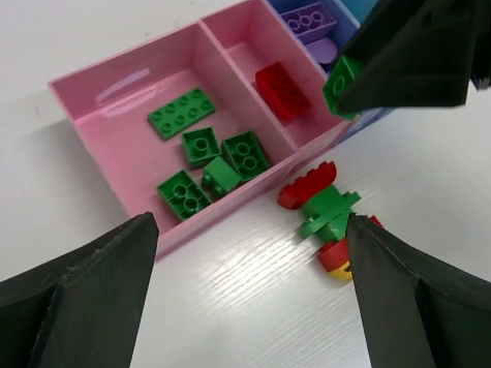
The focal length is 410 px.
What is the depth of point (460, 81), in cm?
24.1
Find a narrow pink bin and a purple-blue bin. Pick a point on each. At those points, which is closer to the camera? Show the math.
Narrow pink bin: at (215, 54), depth: about 38.9 cm
Purple-blue bin: at (309, 22), depth: about 43.8 cm
Compare the depths: 38.9 < 43.8
Answer: narrow pink bin
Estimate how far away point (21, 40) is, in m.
0.419
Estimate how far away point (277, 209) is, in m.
0.409
